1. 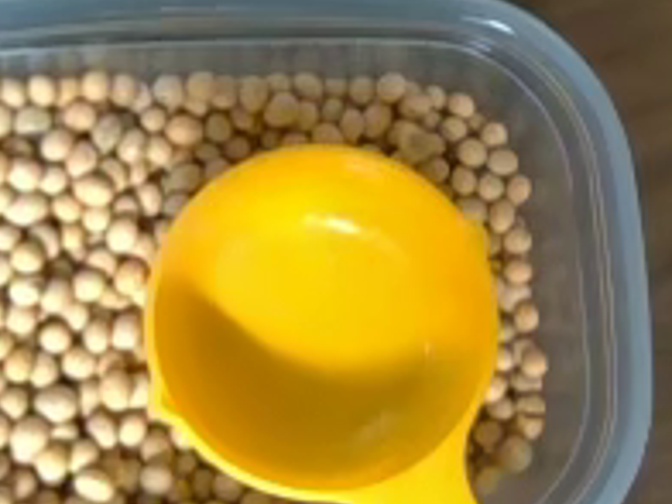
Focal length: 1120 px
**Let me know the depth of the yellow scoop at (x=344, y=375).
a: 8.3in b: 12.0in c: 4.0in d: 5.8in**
a: 8.3in

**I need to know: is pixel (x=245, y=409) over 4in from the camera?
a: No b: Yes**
b: Yes

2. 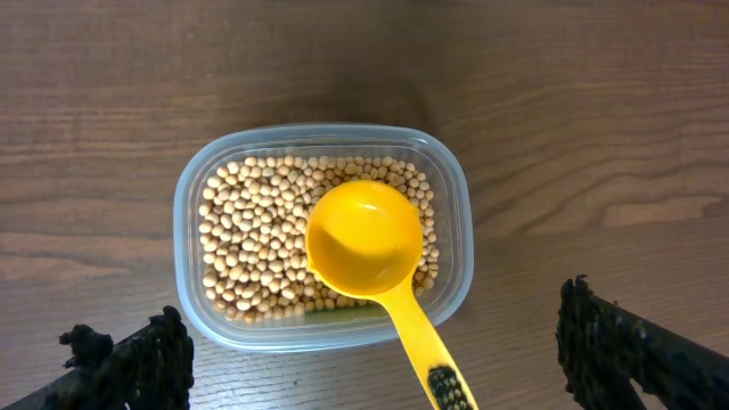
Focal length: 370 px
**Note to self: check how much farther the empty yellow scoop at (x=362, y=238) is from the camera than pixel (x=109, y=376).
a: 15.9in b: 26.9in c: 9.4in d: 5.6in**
d: 5.6in

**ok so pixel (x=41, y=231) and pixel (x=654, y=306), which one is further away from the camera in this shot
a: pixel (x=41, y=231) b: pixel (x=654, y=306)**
b: pixel (x=654, y=306)

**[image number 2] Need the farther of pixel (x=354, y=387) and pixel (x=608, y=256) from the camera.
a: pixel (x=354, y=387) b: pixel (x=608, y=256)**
b: pixel (x=608, y=256)

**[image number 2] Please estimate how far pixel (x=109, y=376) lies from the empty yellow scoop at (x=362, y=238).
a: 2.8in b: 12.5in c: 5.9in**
c: 5.9in

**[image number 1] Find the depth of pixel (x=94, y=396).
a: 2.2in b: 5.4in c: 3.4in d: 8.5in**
d: 8.5in

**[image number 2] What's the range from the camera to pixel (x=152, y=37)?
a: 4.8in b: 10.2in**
b: 10.2in

